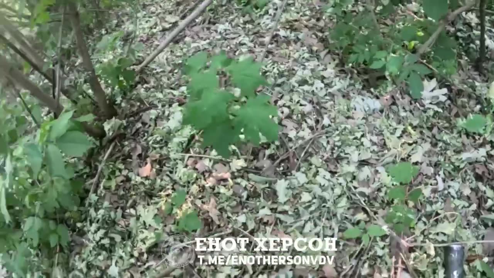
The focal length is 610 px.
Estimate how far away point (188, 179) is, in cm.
196.9
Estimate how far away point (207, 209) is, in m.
1.928
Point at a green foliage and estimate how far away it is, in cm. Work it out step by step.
Pixel: (227, 104)
Endpoints: (194, 55), (258, 144)
Size in pixels = √((258 − 194)² + (144 − 55)²) = 110 px
Actual size ≈ 27.7 cm
Distance = focal length × actual size / size in pixels = 610 × 27.7 / 110 = 153.6 cm
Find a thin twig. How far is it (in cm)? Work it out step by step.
Pixel: (59, 59)
Endpoints: (56, 100), (64, 5)
Size in pixels = √((64 − 56)² + (100 − 5)²) = 95 px
Actual size ≈ 29.1 cm
Distance = focal length × actual size / size in pixels = 610 × 29.1 / 95 = 186.9 cm
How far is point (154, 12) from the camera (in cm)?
238.6
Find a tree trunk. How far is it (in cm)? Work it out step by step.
Pixel: (89, 65)
Endpoints: (68, 3), (109, 118)
Size in pixels = √((109 − 68)² + (118 − 3)²) = 122 px
Actual size ≈ 38.4 cm
Distance = focal length × actual size / size in pixels = 610 × 38.4 / 122 = 192.0 cm
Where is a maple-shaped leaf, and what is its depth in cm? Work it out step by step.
Pixel: (207, 109)
Endpoints: (183, 122), (232, 94)
Size in pixels = √((232 − 183)² + (122 − 94)²) = 56 px
Actual size ≈ 14.0 cm
Distance = focal length × actual size / size in pixels = 610 × 14.0 / 56 = 152.5 cm
